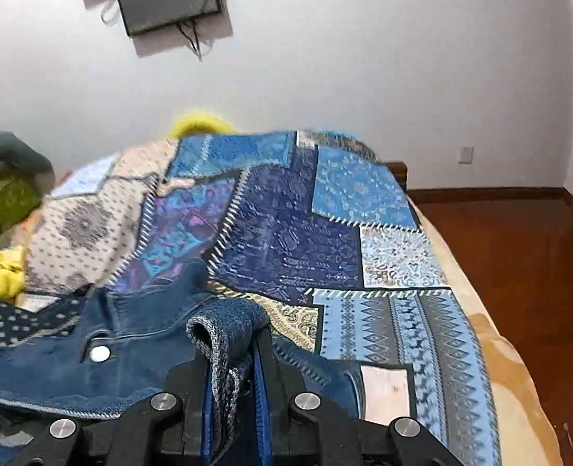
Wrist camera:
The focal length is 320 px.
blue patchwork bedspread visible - Yes
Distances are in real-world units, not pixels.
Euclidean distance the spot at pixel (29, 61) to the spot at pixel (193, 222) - 144 cm
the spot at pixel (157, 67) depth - 116 cm
